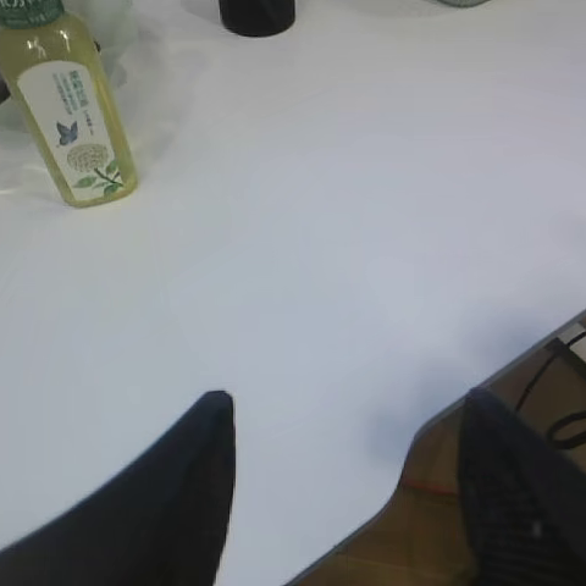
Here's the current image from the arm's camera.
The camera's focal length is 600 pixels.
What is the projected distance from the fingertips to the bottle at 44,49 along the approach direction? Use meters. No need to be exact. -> 0.30 m
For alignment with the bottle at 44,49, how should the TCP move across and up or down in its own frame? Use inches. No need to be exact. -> left 7 in, up 3 in
